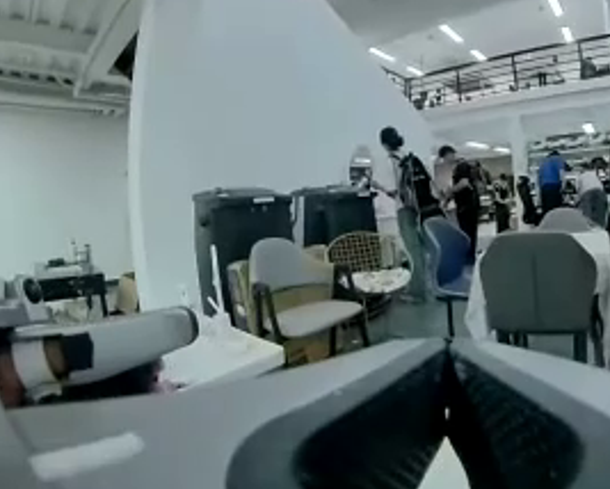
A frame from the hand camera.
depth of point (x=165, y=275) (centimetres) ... 169
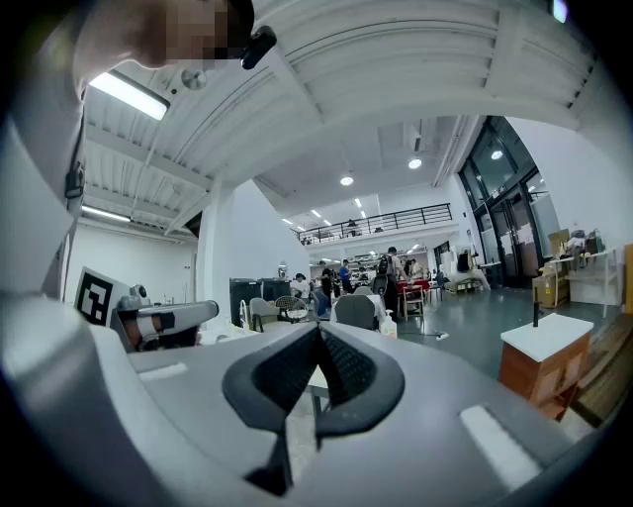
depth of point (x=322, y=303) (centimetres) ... 229
